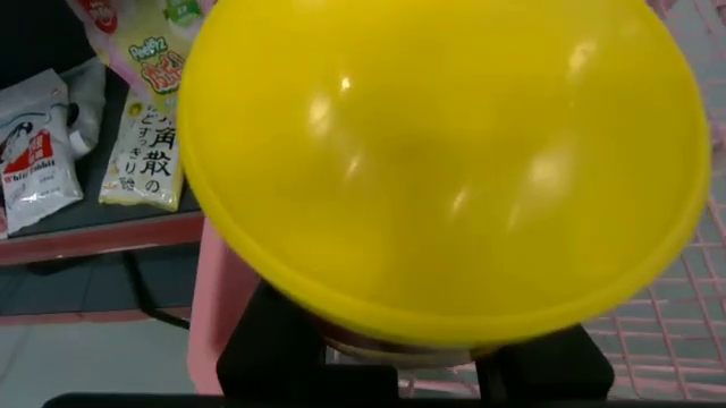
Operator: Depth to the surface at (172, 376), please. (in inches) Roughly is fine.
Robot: About 37in from the camera.
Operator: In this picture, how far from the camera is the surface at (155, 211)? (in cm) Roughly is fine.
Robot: 48cm from the camera.
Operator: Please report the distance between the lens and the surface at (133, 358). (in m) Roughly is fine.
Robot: About 0.98m from the camera.
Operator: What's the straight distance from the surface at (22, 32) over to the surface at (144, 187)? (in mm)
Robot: I get 358mm.
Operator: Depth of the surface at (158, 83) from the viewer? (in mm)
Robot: The surface at (158, 83) sits about 384mm away.
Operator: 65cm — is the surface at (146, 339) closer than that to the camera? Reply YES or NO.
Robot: NO
